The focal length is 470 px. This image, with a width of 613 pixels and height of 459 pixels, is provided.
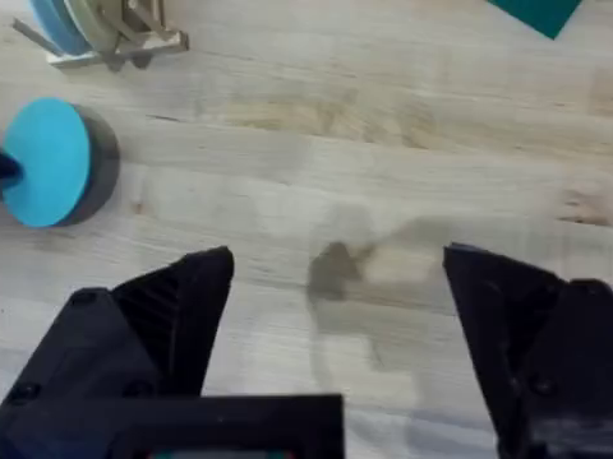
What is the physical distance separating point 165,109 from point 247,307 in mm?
195

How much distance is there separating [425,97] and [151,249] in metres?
0.28

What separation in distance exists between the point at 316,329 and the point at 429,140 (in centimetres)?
18.8

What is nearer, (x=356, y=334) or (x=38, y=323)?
(x=356, y=334)

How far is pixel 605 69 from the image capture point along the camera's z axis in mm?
373

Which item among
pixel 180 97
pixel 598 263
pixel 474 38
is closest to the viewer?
pixel 598 263

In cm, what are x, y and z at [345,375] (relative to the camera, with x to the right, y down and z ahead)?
(3.3, 12.3, 39.4)

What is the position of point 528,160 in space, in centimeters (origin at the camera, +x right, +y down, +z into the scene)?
(18.5, -5.8, 37.9)

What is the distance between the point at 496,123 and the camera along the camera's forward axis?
0.39 meters

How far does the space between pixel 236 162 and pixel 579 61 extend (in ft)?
1.00

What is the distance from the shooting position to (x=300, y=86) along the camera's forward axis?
413 millimetres

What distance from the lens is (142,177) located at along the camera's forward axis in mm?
432

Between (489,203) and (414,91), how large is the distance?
11.6cm

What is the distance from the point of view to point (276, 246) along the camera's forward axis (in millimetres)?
409

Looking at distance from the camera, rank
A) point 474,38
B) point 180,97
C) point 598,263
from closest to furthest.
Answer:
point 598,263
point 474,38
point 180,97

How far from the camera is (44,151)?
434 mm

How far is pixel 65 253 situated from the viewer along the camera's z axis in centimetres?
43.9

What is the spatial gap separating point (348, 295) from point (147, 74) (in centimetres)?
27.1

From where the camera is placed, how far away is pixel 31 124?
0.44m

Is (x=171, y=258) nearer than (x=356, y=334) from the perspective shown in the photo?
No

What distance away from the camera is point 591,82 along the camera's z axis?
0.37 metres

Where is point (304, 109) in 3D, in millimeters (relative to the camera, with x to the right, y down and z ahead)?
(-1, -107, 411)

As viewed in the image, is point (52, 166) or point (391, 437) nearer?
point (391, 437)
